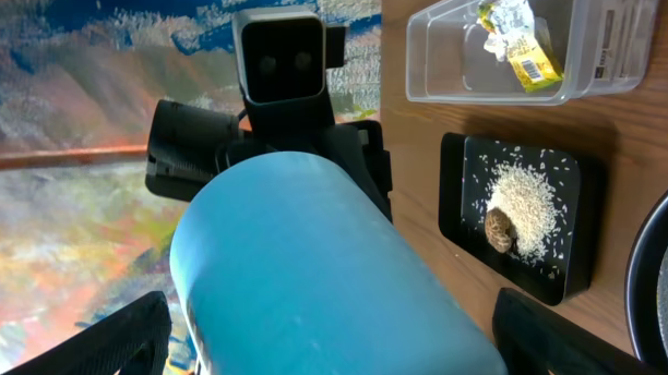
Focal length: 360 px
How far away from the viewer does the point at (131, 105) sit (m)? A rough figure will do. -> About 0.84 metres.
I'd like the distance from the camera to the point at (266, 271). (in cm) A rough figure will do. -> 8 centimetres.
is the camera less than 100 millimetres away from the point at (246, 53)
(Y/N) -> N
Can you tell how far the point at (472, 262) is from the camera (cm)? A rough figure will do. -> Approximately 63 centimetres.
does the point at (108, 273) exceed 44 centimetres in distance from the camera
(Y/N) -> Y
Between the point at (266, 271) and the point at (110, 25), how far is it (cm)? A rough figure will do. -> About 93 centimetres, straight-line.
